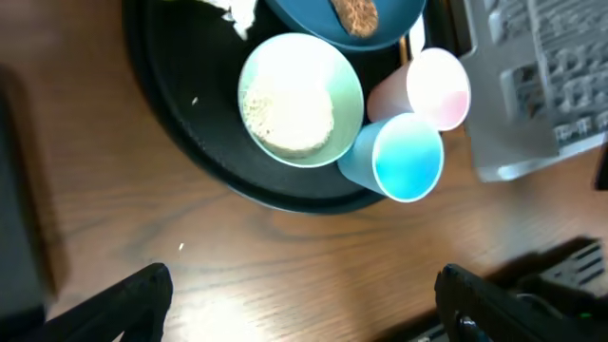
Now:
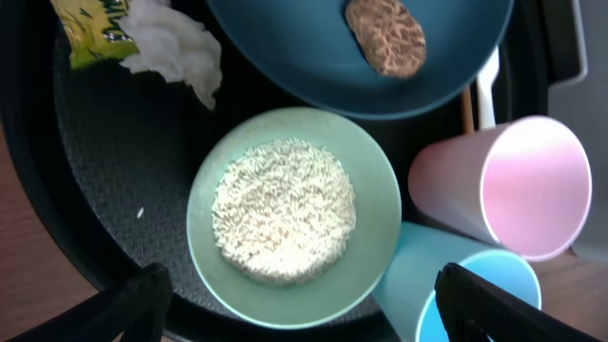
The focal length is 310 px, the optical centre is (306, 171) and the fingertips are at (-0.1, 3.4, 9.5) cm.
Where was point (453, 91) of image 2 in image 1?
[394, 39]
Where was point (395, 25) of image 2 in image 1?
[359, 2]
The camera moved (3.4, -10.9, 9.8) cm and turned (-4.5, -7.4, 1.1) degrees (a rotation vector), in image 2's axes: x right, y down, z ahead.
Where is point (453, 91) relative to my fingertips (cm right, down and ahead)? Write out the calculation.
Same point in image 1: (394, 39)
Lens distortion: small
Corrected for the turn = (394, 39) rotated by (4.5, 7.4, -1.1) degrees = (441, 0)
Shift in y = 0 − 91 = -91 px
Pixels from centre = 0 − 171 = -171 px
Depth = (focal length × move down − pixels from centre × move ahead) / shift = (310 × (-10.9) − (-171) × 9.8) / (-91) = (-3379 − (-1675.8)) / (-91) = -1703.2 / (-91) = 18.7 cm
Right of the camera ≈ 9.0 cm
Down from the camera ≈ -4.9 cm
Offset = (right, down, depth) − fingertips = (9.0, -4.9, 18.7) − (-0.1, 3.4, 9.5) = (9.1, -8.3, 9.2) cm
Would closing now pinch that exact spot? no
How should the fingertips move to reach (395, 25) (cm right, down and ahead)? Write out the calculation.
Same point in image 1: (359, 2)
Lens distortion: small
Corrected for the turn = (359, 2) rotated by (4.5, 7.4, -1.1) degrees = (401, -39)
Shift in y = -39 − 25 = -64 px
Pixels from centre = -39 − 171 = -210 px
Depth = (focal length × move down − pixels from centre × move ahead) / shift = (310 × (-10.9) − (-210) × 9.8) / (-64) = (-3379 − (-2058)) / (-64) = -1321 / (-64) = 20.6 cm
Right of the camera = (x − centre x) × depth / focal length = (395 − 306) × 20.6 / 310 = 5.9 cm
Down from the camera = (y − centre y) × depth / focal length = (25 − 171) × 20.6 / 310 = -9.7 cm
Offset = (right, down, depth) − fingertips = (5.9, -9.7, 20.6) − (-0.1, 3.4, 9.5) = (6.0, -13.1, 11.1) cm
Would closing now pinch that exact spot? no
